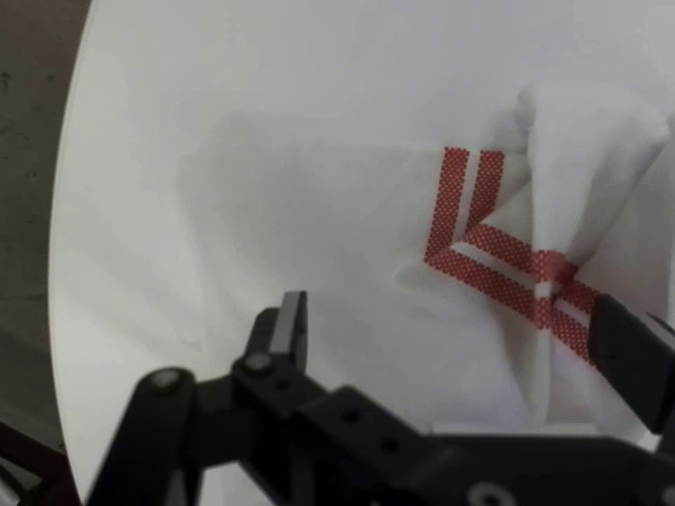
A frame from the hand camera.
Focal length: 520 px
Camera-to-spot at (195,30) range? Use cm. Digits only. 18.4
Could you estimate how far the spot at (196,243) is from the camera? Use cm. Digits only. 20.6
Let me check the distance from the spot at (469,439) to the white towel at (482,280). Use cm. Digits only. 10.1
